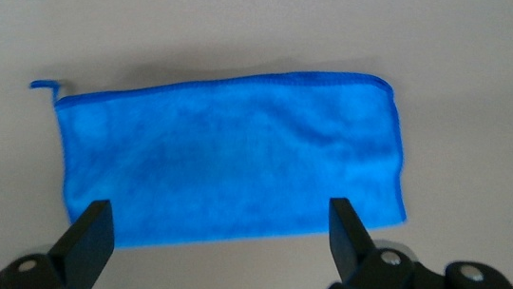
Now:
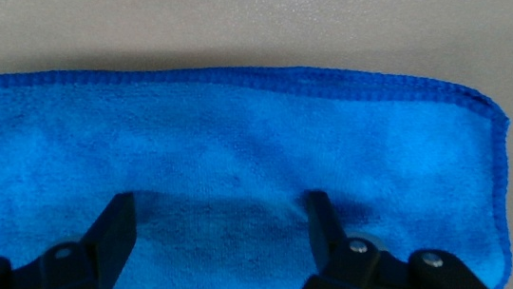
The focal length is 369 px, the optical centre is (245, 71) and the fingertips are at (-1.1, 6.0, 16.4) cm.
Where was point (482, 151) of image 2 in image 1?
[386, 105]
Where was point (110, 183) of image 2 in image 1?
[210, 133]
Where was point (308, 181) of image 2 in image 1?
[303, 126]
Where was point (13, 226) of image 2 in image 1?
[165, 156]
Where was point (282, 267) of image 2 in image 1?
[294, 167]
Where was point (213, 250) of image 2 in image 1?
[260, 161]
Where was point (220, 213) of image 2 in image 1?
[263, 143]
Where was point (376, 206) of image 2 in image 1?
[337, 135]
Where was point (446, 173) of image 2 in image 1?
[370, 117]
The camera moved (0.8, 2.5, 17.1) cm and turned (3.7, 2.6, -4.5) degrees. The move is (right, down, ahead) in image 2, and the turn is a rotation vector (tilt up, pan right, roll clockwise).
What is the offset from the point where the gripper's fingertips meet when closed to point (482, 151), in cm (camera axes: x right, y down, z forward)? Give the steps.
In image 1: (386, 105)
Lens distortion: small
With the camera's turn undone = (386, 105) rotated by (-3.7, -2.6, 4.5) degrees = (364, 139)
Shift in x = 364 - 482 = -118 px
Pixels from centre = 364 - 245 = 119 px
Depth = (focal length × move right - pixels from centre × move ahead) / shift = (369 × 0.8 - 119 × 17.1) / (-118) = (295.2 - 2034.9) / (-118) = -1739.7 / (-118) = 14.7 cm
Right of the camera = (x - centre x) × depth / focal length = (482 - 245) × 14.7 / 369 = 9.4 cm
Down from the camera = (y - centre y) × depth / focal length = (151 - 71) × 14.7 / 369 = 3.2 cm
Offset = (right, down, depth) - fingertips = (9.4, 3.2, 14.7) - (-1.1, 6.0, 16.4) = (10.5, -2.8, -1.7) cm
Between the fingers? no
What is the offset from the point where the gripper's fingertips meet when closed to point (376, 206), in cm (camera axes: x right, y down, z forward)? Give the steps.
In image 1: (337, 135)
Lens distortion: small
With the camera's turn undone = (337, 135) rotated by (-3.7, -2.6, 4.5) degrees = (314, 166)
Shift in x = 314 - 376 = -62 px
Pixels from centre = 314 - 245 = 69 px
Depth = (focal length × move right - pixels from centre × move ahead) / shift = (369 × 0.8 - 69 × 17.1) / (-62) = (295.2 - 1179.9) / (-62) = -884.7 / (-62) = 14.3 cm
Right of the camera = (x - centre x) × depth / focal length = (376 - 245) × 14.3 / 369 = 5.1 cm
Down from the camera = (y - centre y) × depth / focal length = (206 - 71) × 14.3 / 369 = 5.2 cm
Offset = (right, down, depth) - fingertips = (5.1, 5.2, 14.3) - (-1.1, 6.0, 16.4) = (6.2, -0.8, -2.1) cm
Between the fingers? no
